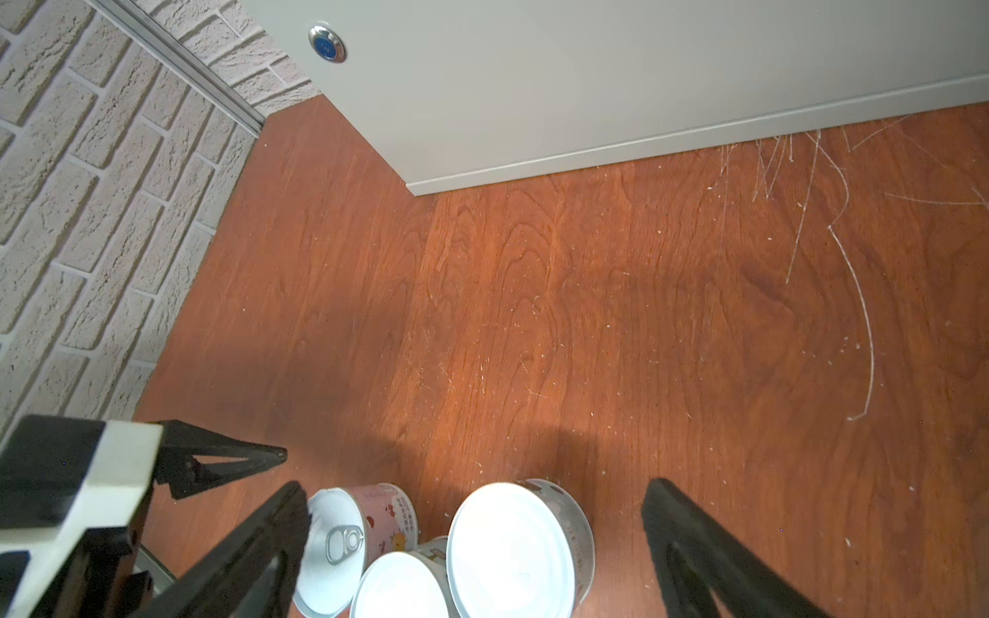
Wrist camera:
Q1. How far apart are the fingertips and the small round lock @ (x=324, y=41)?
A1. roughly 30.5 centimetres

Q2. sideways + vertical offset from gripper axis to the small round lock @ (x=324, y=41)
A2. 10.7 centimetres left; 13.3 centimetres up

